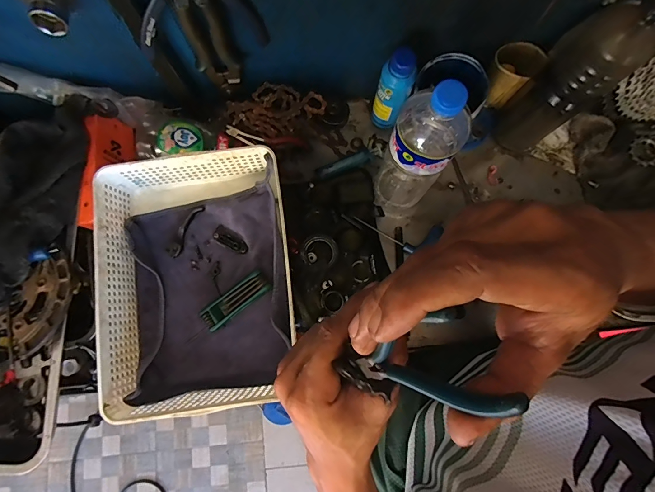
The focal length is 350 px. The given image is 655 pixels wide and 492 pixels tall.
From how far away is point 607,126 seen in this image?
1.914ft

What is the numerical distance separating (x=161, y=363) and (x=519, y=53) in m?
0.690

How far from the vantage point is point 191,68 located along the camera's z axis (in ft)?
1.637

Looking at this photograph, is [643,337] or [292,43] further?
[292,43]

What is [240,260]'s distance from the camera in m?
0.528

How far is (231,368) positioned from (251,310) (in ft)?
0.287

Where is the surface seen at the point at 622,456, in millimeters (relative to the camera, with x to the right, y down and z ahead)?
(165, 118, 197)

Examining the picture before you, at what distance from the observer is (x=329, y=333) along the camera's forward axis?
0.227 metres

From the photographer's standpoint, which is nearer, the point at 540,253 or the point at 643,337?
the point at 540,253

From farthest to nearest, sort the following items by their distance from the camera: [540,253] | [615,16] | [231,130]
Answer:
1. [231,130]
2. [615,16]
3. [540,253]

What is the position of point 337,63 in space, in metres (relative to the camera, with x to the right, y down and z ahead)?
(0.015, -0.272, 0.524)

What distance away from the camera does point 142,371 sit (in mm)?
490

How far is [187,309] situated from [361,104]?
1.435ft

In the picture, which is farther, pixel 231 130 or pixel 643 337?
pixel 231 130

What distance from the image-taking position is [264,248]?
0.527 m

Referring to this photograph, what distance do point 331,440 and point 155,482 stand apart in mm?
1423

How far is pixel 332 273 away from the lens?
55.2 cm

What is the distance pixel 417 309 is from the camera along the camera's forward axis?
0.132m

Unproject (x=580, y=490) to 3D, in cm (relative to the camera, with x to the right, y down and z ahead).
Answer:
(15.1, 14.6, 21.0)

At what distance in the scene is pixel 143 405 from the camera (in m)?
0.464

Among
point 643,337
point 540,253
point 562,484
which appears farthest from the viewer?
point 643,337

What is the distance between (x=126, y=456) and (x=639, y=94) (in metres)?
1.745

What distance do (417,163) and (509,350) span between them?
0.859ft
